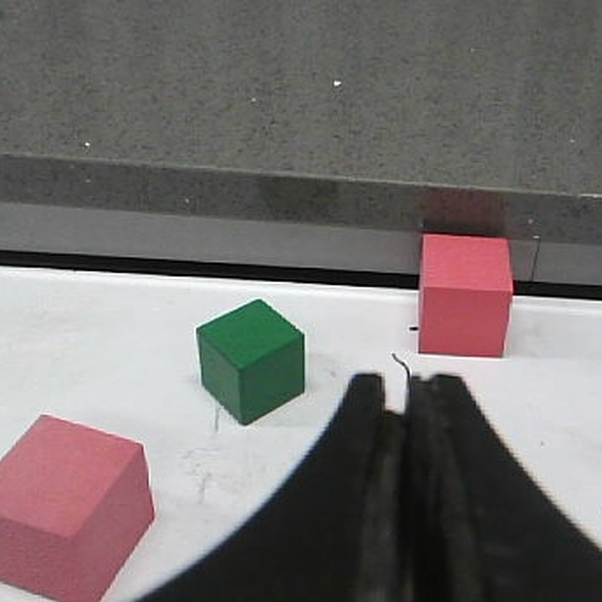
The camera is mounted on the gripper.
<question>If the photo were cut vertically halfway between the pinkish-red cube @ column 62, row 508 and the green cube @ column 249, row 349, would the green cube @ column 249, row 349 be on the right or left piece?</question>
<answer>Right</answer>
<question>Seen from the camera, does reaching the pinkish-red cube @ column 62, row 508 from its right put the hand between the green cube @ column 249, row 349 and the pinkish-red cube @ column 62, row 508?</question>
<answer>Yes</answer>
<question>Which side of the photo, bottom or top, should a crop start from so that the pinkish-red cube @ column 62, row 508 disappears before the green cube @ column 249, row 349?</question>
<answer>Bottom</answer>
